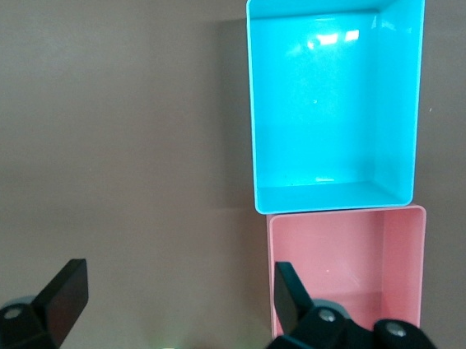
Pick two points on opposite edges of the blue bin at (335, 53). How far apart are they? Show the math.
True size ≈ 25.1 cm
Edges: (250, 101), (418, 94)
Size in pixels = √((418 - 250)² + (101 - 94)²) = 168 px
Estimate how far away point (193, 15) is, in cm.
53.6
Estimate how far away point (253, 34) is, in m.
0.540
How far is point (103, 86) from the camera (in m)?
0.565
